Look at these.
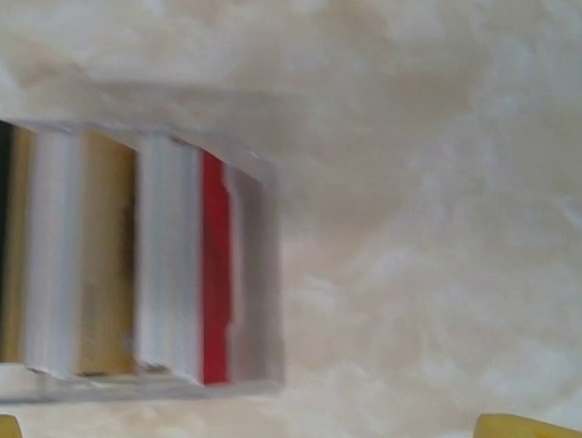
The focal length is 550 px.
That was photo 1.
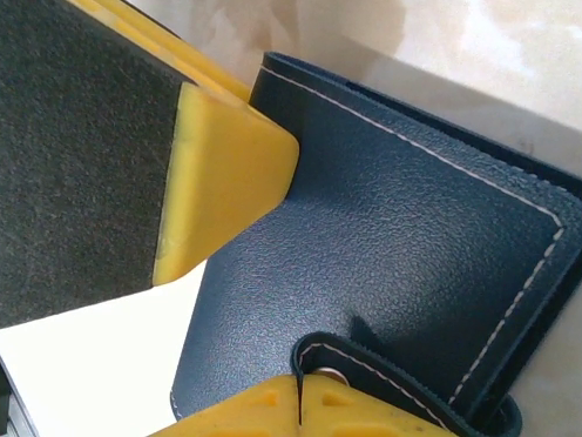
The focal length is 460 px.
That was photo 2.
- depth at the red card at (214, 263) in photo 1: 19.8 centimeters
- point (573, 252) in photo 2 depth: 7.0 centimeters
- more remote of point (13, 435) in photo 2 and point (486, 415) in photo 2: Point (13, 435) in photo 2
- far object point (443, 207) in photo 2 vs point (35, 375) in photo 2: Point (35, 375) in photo 2
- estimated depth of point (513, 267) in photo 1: 25.6 centimeters
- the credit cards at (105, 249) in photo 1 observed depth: 18.9 centimeters
